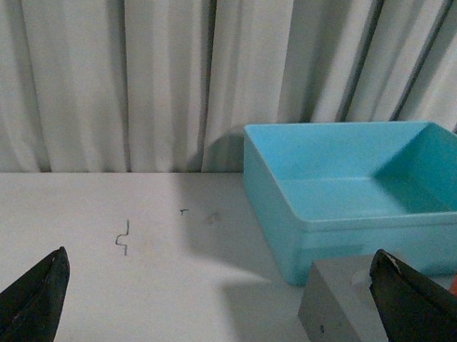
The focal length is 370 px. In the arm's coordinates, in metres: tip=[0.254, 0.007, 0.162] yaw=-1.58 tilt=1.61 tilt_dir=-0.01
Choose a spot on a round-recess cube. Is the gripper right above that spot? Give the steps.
Round-recess cube: at (339, 326)
Going straight down, the gripper lands: below the picture
Offset right in the picture ≈ 0.135 m
Offset up in the picture ≈ 0.136 m
Picture right, in the arm's axes = (cos(yaw), sin(yaw)) = (cos(-1.58), sin(-1.58)) = (-0.009, -1.000)
Picture up, in the arm's axes = (-sin(yaw), cos(yaw)) = (1.000, -0.009)
Move = offset right × picture right + offset up × picture up = 0.135 × (-0.009, -1.000) + 0.136 × (1.000, -0.009) = (0.135, -0.136) m
New position = tip + move = (0.254, 0.007) + (0.135, -0.136) = (0.389, -0.129) m
Length of the move = √(0.135² + (-0.136)²) = 0.192 m
Lined up (within 0.02 m)? 0.192 ≥ 0.02, so no
